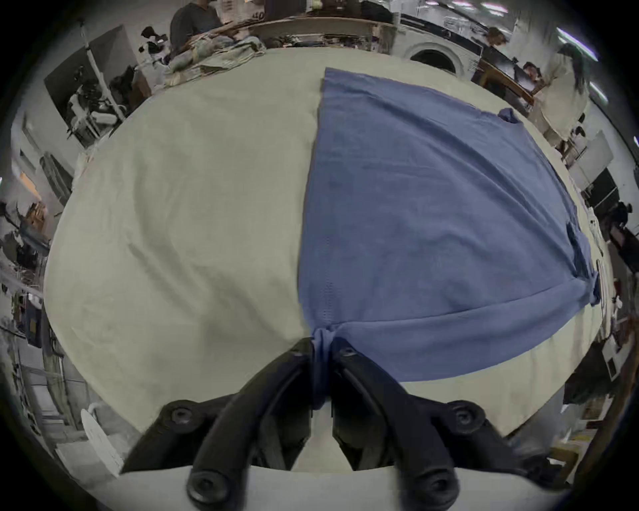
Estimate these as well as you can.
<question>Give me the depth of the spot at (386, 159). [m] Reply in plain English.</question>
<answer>The z-distance from the camera to the spot at (386, 159) is 0.148 m.</answer>
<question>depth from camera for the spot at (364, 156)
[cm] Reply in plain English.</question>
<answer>In this image, the depth of the spot at (364, 156) is roughly 14.9 cm.</answer>
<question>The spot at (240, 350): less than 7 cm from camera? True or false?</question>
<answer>False.</answer>
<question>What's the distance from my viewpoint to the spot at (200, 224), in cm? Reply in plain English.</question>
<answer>The distance between the lens and the spot at (200, 224) is 13.0 cm.</answer>
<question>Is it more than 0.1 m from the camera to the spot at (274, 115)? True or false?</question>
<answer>True.</answer>
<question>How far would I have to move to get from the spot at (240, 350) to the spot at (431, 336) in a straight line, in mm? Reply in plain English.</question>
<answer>From the spot at (240, 350) to the spot at (431, 336) it is 145 mm.</answer>
